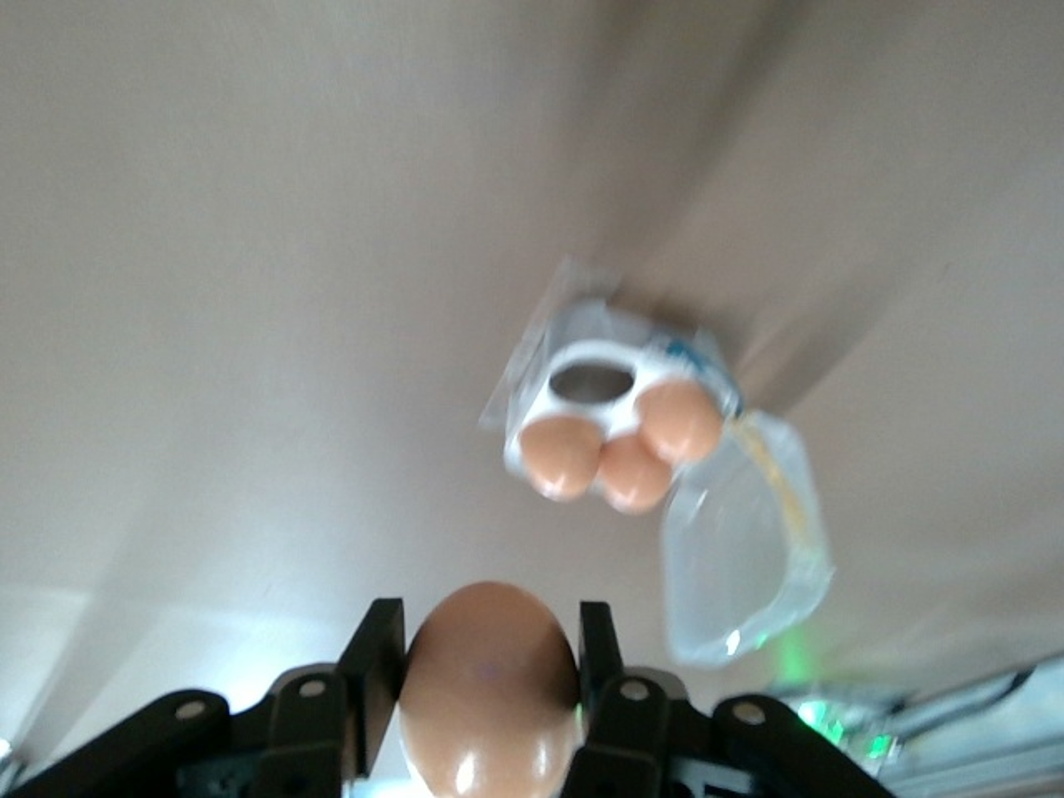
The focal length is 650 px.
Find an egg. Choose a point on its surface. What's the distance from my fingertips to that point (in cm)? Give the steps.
Where the fingertips would meet: at (493, 635), depth: about 16.4 cm
Egg: at (682, 423), depth: about 29.8 cm
Forward = object depth - fingertip depth = 29.8 - 16.4 = 13.4 cm
Right of the fingertips: about 7.9 cm
Down from the fingertips: about -5.0 cm
Distance = sqrt(forward^2 + right^2 + down^2) = sqrt(13.4^2 + 7.9^2 + (-5.0)^2) = 16.3 cm
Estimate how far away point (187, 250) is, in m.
0.287
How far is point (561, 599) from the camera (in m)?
0.575
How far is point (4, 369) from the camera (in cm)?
34.8
